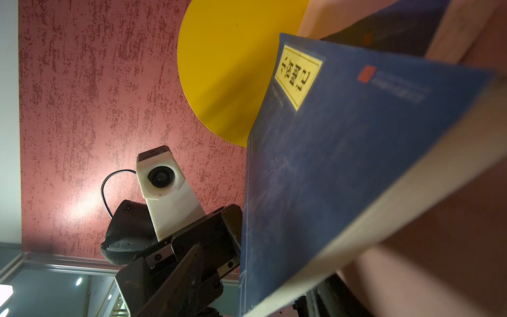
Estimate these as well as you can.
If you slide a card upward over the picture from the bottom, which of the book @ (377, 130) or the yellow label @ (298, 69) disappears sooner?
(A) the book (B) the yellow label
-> (A) the book
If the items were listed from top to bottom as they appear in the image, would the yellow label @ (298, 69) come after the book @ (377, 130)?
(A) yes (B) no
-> (B) no
